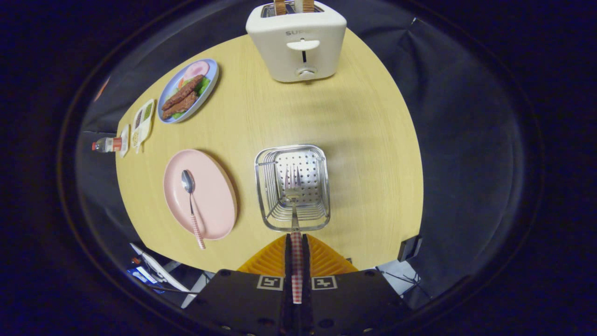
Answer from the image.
How far do you reckon the fork at pixel 294,196 is from the pink plate at pixel 214,200? -> 15.8 centimeters
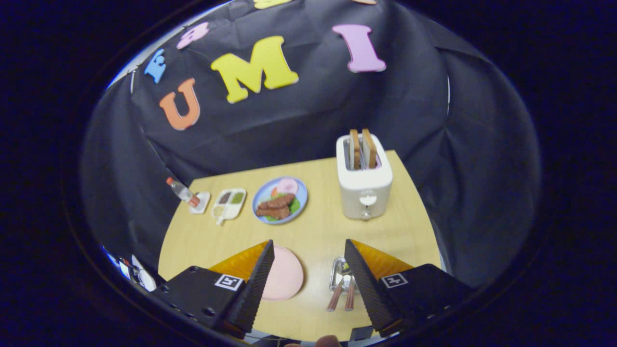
How far do you reckon the point at 220,275 is from the small bottle at pixel 182,192? -> 66.4 centimeters
